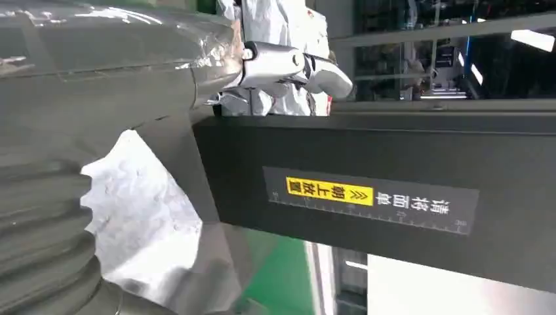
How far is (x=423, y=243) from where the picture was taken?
26.4 cm

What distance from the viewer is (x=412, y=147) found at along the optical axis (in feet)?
0.752

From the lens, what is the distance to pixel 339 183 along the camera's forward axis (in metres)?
0.275

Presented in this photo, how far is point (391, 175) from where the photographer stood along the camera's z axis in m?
0.248

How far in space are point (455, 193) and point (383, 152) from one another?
0.066 meters

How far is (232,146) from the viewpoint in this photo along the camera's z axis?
0.317m

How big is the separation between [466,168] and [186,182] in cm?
28.3

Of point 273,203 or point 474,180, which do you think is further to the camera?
point 273,203

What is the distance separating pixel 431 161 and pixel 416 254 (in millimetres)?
102

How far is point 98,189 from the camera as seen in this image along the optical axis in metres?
0.239

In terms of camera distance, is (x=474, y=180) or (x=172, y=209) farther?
(x=172, y=209)

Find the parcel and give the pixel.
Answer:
[144, 209]

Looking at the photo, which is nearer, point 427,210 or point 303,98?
point 427,210

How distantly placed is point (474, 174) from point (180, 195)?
0.954 ft

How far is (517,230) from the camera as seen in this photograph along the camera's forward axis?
22.1 cm

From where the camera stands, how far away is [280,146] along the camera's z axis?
287mm

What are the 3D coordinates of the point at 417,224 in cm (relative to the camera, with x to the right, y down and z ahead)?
(12.5, 6.0, 25.8)

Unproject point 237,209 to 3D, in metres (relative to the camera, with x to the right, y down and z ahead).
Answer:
(-0.058, 0.065, 0.361)
